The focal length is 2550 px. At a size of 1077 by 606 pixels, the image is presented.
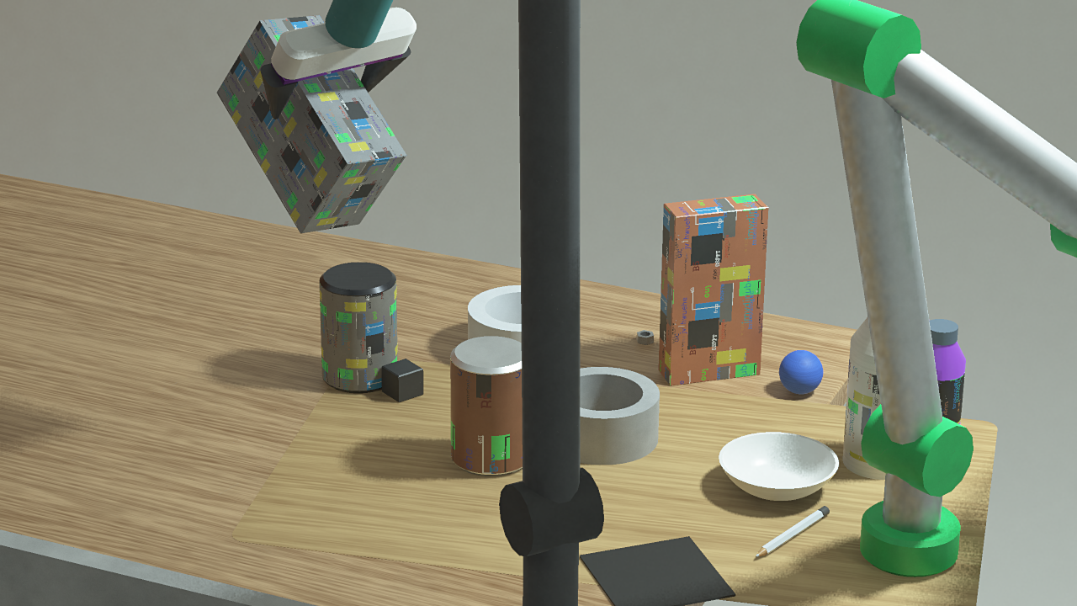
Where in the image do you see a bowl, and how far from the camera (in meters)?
[778, 465], 2.334 meters

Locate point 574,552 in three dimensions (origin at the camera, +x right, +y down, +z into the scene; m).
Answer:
(0.028, 0.194, 1.988)

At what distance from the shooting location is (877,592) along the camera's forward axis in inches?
84.39

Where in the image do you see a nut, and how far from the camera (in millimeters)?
(644, 337), 2572 millimeters

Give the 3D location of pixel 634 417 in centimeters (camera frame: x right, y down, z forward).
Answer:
(8.8, 10.5, 233.2)

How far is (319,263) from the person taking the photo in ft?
9.029

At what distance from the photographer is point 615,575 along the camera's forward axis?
85.07 inches

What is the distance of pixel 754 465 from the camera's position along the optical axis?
233.0cm

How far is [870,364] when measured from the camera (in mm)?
2280

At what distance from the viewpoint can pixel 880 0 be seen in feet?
18.515

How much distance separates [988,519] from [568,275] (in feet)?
5.844

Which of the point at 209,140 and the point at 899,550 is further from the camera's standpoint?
the point at 209,140

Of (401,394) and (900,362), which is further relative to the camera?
(401,394)

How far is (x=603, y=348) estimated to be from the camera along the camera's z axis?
8.426ft

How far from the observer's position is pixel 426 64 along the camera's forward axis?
5.233 m

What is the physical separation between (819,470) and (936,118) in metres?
0.478

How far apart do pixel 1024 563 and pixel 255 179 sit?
178.7 centimetres

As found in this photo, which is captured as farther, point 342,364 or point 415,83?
point 415,83

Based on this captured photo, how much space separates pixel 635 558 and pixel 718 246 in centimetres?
38.5
